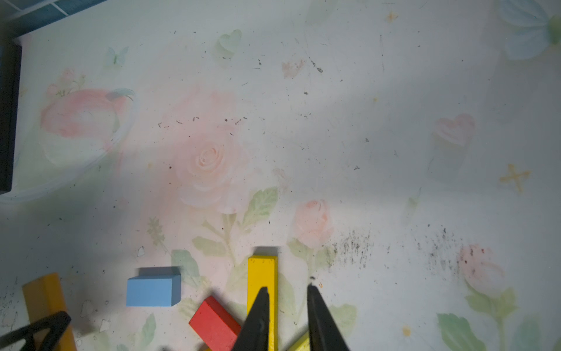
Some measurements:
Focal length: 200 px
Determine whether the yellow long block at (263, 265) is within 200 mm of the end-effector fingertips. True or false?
True.
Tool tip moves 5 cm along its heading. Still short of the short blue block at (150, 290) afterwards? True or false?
True.
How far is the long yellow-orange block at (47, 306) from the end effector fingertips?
The gap is 0.268 m.
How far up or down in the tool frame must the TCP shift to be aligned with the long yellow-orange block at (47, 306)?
The gripper should go 0.107 m down.
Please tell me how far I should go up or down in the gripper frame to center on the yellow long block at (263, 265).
Shift 0.079 m down.
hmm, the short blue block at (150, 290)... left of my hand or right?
I'm going with left.
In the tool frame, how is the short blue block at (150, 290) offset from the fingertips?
The gripper should go 0.151 m left, 0.119 m down and 0.085 m forward.
